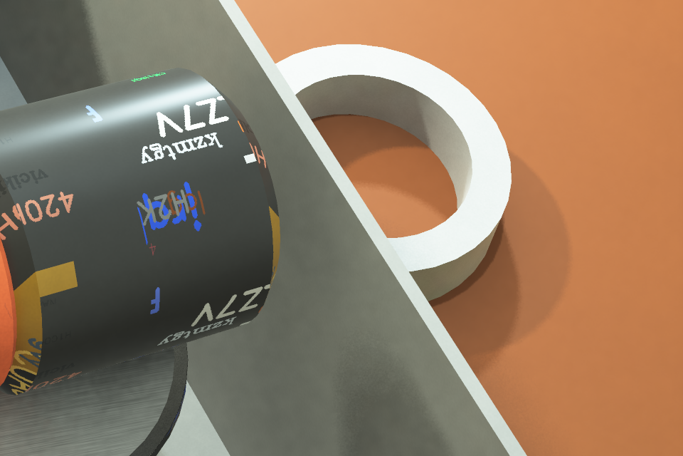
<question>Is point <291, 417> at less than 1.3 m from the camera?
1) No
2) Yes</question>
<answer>2</answer>
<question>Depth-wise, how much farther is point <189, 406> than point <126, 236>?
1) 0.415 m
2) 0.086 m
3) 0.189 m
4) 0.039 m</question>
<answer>3</answer>
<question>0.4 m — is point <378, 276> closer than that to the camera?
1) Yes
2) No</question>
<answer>2</answer>
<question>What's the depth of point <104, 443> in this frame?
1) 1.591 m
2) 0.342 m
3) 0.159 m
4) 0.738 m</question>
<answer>4</answer>
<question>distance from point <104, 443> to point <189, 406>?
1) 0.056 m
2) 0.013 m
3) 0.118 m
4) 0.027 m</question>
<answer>3</answer>
